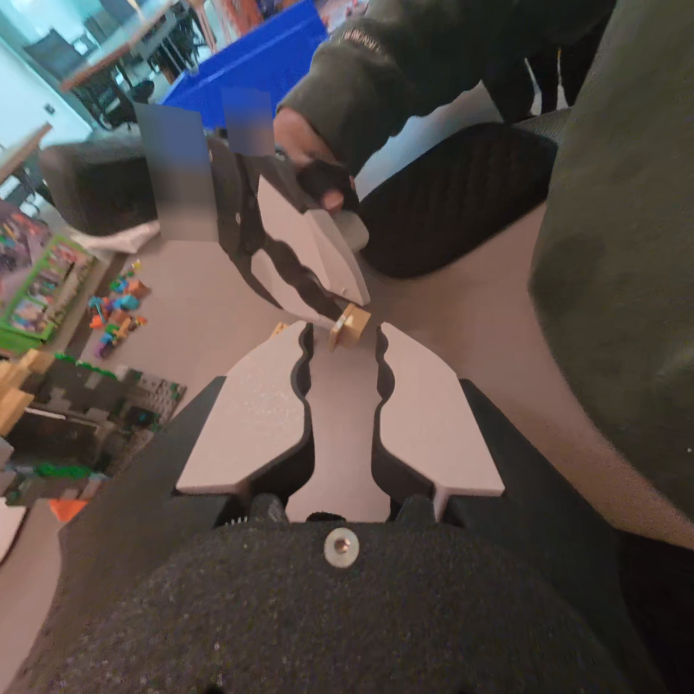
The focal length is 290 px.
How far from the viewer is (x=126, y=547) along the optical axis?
0.169ft

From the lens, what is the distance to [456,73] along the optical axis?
23.5 centimetres

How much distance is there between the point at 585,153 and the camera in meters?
0.162

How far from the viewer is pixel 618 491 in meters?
0.146

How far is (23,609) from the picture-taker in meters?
0.239

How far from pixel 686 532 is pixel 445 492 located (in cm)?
15.9

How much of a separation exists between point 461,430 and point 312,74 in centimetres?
27.6

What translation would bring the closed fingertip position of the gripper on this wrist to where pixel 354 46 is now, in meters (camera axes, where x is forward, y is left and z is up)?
(0.072, -0.007, 0.213)

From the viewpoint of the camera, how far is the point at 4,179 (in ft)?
4.383

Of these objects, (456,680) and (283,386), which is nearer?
(456,680)

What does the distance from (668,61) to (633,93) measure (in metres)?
0.015

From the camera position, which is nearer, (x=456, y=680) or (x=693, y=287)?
(x=456, y=680)

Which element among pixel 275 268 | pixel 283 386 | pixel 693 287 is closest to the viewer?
pixel 283 386

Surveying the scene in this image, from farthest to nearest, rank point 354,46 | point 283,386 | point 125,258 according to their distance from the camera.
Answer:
point 125,258
point 354,46
point 283,386

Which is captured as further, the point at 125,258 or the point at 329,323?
the point at 125,258

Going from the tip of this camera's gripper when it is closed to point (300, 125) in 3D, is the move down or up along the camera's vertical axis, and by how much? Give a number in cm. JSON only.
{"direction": "up", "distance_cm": 15.6}

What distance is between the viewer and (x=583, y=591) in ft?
0.157

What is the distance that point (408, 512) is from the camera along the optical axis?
5.7 cm

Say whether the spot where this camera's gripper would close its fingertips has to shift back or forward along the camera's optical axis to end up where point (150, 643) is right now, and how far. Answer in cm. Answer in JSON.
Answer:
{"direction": "back", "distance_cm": 10.5}

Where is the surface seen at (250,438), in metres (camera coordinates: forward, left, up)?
(0.072, 0.024, -0.023)

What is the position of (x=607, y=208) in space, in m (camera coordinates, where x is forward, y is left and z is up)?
(0.150, -0.134, 0.072)

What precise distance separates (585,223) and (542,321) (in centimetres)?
5.8

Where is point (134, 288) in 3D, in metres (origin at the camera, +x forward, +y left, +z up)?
(0.396, 0.289, 0.079)

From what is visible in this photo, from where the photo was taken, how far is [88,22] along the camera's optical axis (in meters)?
3.447

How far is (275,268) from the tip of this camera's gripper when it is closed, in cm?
7.7

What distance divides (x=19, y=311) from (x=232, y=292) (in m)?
0.348

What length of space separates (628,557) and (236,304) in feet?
1.129
